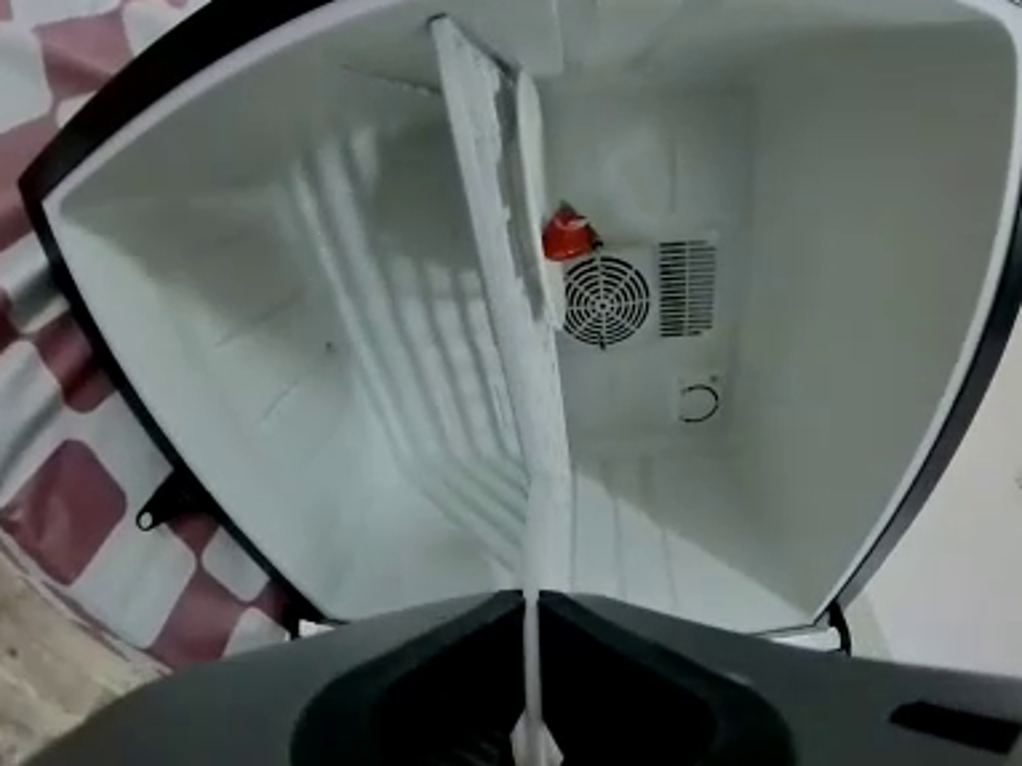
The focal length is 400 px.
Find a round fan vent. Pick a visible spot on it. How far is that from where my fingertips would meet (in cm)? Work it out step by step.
Where the fingertips would meet: at (557, 586), depth ≈ 11.0 cm
Round fan vent: at (604, 289), depth ≈ 31.7 cm
Forward = object depth − fingertip depth = 31.7 − 11.0 = 20.7 cm
Right of the fingertips ≈ 5.2 cm
Down from the fingertips ≈ -14.4 cm
Straight-line distance = √(forward² + right² + down²) = √(20.7² + 5.2² + (-14.4)²) = 25.7 cm
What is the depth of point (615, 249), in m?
0.305
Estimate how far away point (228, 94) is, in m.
0.112
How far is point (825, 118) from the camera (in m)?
0.166
